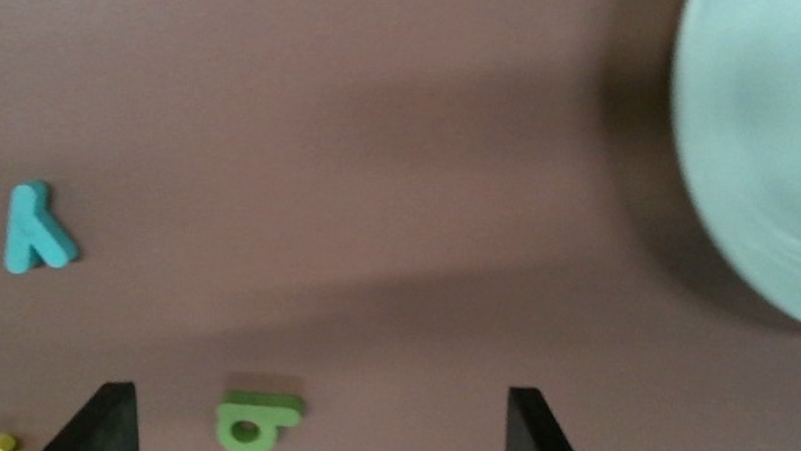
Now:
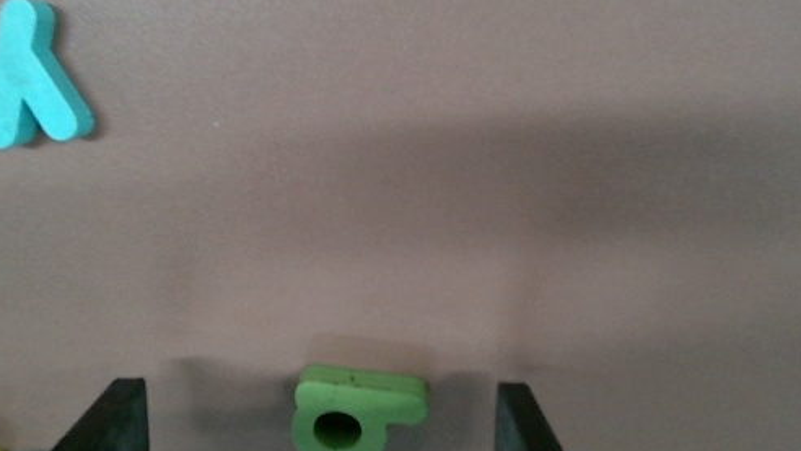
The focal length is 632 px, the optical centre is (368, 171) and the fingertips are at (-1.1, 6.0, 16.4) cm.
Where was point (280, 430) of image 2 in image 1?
[211, 431]
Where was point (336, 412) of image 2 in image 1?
[244, 421]
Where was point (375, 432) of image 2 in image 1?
[269, 431]
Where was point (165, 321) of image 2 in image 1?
[135, 369]
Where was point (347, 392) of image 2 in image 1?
[250, 408]
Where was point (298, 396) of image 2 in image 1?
[220, 412]
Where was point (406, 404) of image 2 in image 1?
[287, 414]
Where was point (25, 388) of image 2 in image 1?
[43, 414]
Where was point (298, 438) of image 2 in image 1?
[221, 437]
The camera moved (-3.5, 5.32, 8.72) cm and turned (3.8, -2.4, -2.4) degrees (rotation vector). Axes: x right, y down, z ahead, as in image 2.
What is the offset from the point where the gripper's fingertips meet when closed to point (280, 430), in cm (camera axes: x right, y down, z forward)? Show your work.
Same point in image 1: (211, 431)
Lens distortion: small
Without the rotation = (211, 431) rotated by (-3.8, 2.4, 2.4) degrees = (223, 472)
Disparity in x = 223 − 280 = -57 px
Pixels from centre = 223 − 368 = -145 px
Depth = (focal length × move right − pixels from centre × move ahead) / disparity = (632 × (-3.5) − (-145) × 8.72) / (-57) = (-2212 − (-1264.4)) / (-57) = -947.6 / (-57) = 16.6 cm
Right of the camera = (x − centre x) × depth / focal length = (280 − 368) × 16.6 / 632 = -2.3 cm
Down from the camera = (y − centre y) × depth / focal length = (430 − 171) × 16.6 / 632 = 6.8 cm
Offset = (right, down, depth) − fingertips = (-2.3, 6.8, 16.6) − (-1.1, 6.0, 16.4) = (-1.2, 0.8, 0.2) cm
Is that point where the fingertips would close? yes
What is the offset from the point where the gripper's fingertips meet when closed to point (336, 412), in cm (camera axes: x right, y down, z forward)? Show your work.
Same point in image 1: (244, 421)
Lens distortion: small
Without the rotation = (244, 421) rotated by (-3.8, 2.4, 2.4) degrees = (257, 464)
Disparity in x = 257 − 336 = -79 px
Pixels from centre = 257 − 368 = -111 px
Depth = (focal length × move right − pixels from centre × move ahead) / disparity = (632 × (-3.5) − (-111) × 8.72) / (-79) = (-2212 − (-967.92)) / (-79) = -1244.08 / (-79) = 15.7 cm
Right of the camera = (x − centre x) × depth / focal length = (336 − 368) × 15.7 / 632 = -0.8 cm
Down from the camera = (y − centre y) × depth / focal length = (412 − 171) × 15.7 / 632 = 6.0 cm
Offset = (right, down, depth) − fingertips = (-0.8, 6.0, 15.7) − (-1.1, 6.0, 16.4) = (0.3, 0.0, -0.7) cm
Is that point where the fingertips would close? yes
